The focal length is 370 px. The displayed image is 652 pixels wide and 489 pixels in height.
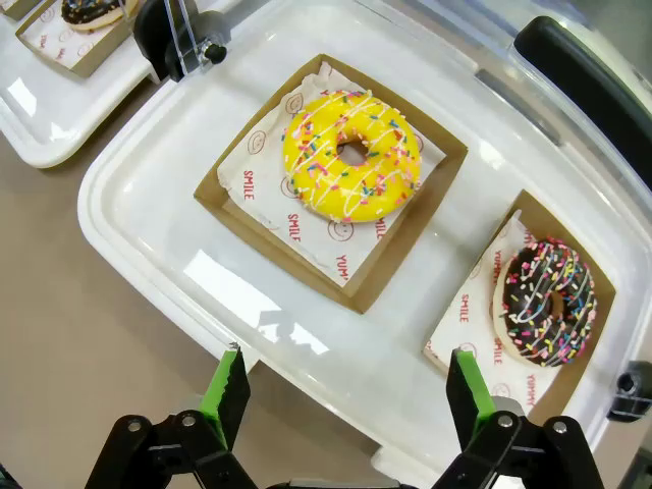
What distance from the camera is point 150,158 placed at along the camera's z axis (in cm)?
24.4

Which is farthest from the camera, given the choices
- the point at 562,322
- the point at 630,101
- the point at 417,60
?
the point at 417,60

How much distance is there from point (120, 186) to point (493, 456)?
26.6cm

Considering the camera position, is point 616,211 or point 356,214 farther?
point 616,211

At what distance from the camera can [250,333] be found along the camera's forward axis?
0.23 m

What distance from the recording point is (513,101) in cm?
28.6

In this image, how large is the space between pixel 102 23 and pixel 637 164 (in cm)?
39.3

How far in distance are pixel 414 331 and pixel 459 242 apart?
74mm

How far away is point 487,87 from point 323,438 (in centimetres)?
31.8

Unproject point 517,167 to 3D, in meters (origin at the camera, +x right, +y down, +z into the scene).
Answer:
(0.160, -0.072, 0.277)

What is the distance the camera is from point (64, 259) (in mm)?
236

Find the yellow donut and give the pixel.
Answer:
(351, 168)

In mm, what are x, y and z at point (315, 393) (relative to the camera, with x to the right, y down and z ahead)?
(-7, 89, 221)

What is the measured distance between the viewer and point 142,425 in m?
0.09

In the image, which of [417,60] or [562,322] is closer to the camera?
[562,322]

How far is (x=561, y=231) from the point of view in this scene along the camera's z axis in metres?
0.24

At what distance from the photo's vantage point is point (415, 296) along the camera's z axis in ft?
0.83

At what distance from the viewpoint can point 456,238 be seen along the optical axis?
262 mm
